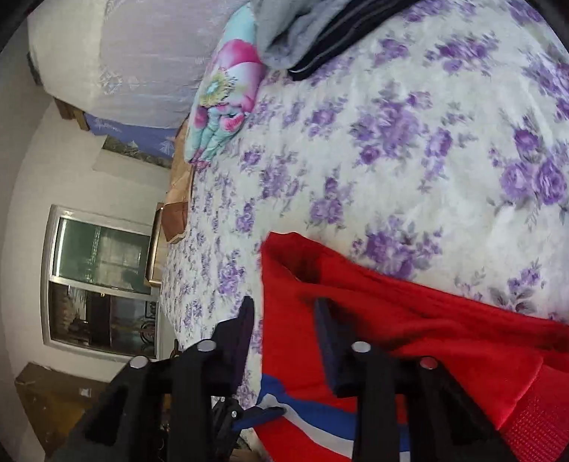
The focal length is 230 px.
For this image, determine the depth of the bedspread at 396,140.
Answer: Approximately 14.2 centimeters.
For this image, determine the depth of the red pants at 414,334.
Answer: Approximately 9.0 centimeters.
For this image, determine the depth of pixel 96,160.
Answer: Approximately 132.5 centimeters.
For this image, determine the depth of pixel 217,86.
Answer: Approximately 36.9 centimeters.
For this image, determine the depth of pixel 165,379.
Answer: Approximately 6.1 centimeters.
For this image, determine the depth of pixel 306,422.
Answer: Approximately 12.7 centimeters.
